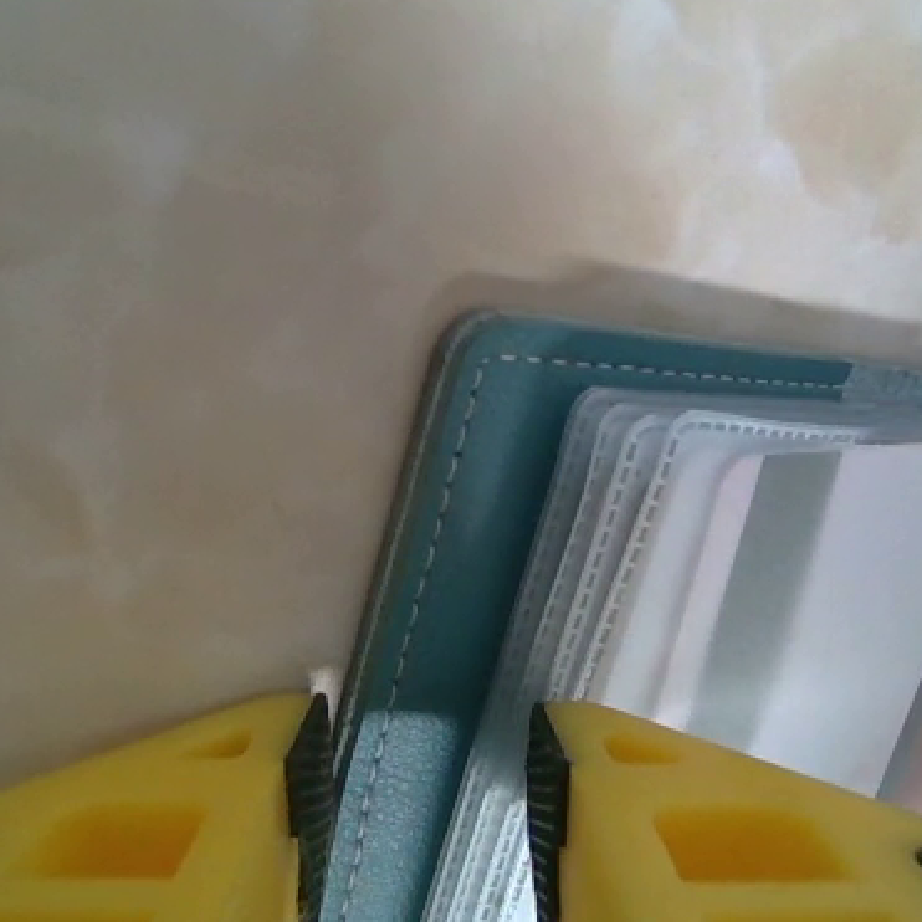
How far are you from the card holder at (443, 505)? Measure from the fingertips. 2.4 cm.
